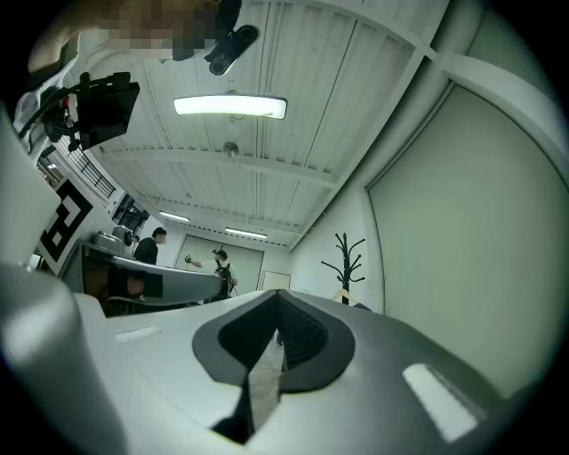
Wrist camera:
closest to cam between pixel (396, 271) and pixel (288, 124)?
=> pixel (396, 271)
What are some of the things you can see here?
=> Ceiling lights, a coat stand, people, a black gripper
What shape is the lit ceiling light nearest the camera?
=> A long, narrow strip
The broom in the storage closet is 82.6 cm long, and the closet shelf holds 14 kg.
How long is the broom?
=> 82.6 cm
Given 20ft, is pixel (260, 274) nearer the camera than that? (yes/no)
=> Yes
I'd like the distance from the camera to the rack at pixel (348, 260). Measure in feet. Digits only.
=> 3.3
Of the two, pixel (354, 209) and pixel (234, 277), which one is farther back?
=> pixel (234, 277)
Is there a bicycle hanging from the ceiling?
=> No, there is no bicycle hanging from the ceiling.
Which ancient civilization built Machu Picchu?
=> The Inca
